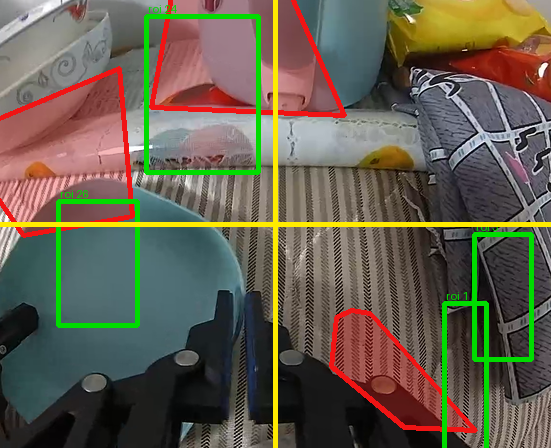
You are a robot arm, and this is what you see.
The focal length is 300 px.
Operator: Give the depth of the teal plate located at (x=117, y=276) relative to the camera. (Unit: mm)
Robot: The teal plate located at (x=117, y=276) has a depth from the camera of 144 mm.
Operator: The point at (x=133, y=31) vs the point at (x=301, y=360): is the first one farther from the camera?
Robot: yes
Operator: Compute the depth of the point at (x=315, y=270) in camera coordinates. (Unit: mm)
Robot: The point at (x=315, y=270) sits 157 mm from the camera.
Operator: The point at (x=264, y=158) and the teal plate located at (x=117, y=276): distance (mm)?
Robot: A straight line from the point at (x=264, y=158) to the teal plate located at (x=117, y=276) would be 108 mm long.
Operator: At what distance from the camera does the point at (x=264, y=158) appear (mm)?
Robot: From the lens, the point at (x=264, y=158) is about 170 mm away.
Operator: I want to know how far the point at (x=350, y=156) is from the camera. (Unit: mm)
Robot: Relative to the camera, the point at (x=350, y=156) sits at a depth of 169 mm.
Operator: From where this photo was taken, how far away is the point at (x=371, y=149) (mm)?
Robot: From the look of it, the point at (x=371, y=149) is 166 mm from the camera.
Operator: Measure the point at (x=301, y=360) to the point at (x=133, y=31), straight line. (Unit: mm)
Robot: The Euclidean distance from the point at (x=301, y=360) to the point at (x=133, y=31) measures 359 mm.
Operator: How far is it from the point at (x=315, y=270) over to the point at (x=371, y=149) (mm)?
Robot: A straight line from the point at (x=315, y=270) to the point at (x=371, y=149) would be 78 mm long.
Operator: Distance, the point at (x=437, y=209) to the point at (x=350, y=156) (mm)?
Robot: The actual distance between the point at (x=437, y=209) and the point at (x=350, y=156) is close to 61 mm.
